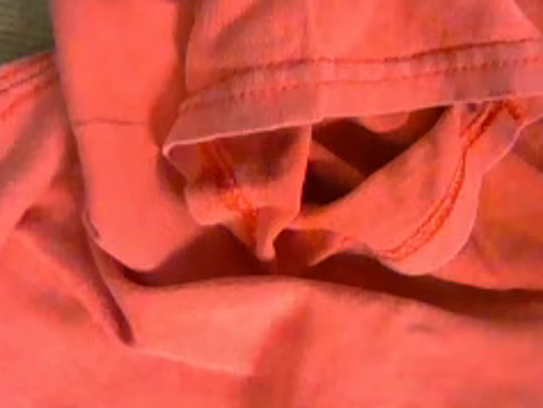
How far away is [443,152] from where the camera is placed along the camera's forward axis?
7.88 inches

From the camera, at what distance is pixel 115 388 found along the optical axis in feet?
0.664

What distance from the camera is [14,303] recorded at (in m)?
0.197

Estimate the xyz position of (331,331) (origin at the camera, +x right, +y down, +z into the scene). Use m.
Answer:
(0.016, 0.036, 0.209)

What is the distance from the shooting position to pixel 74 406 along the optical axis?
0.654 feet

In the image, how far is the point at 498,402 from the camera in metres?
0.224

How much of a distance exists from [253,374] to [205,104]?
0.077 metres

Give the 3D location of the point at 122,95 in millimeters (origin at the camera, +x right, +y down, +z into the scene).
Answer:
(-39, -28, 193)

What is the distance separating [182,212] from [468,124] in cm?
8.0

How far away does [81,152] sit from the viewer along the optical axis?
0.191 metres

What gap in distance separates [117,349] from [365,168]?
0.085m

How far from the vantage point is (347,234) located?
7.89 inches

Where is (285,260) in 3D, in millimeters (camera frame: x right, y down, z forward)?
(3, 16, 208)

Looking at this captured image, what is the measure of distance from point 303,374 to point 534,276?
0.078 metres

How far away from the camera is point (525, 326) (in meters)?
0.228

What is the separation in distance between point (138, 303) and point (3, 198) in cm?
4.6

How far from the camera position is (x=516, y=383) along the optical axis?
22.6 cm

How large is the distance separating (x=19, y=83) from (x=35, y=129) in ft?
0.045
